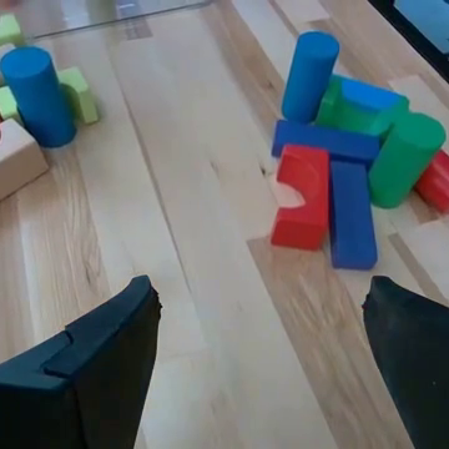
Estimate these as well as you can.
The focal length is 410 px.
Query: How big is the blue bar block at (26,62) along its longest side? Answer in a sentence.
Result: It's about 65 mm long.
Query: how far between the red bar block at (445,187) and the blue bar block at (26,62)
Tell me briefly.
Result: Around 274 mm.
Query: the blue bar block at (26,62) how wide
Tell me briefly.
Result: Looks like 30 mm.
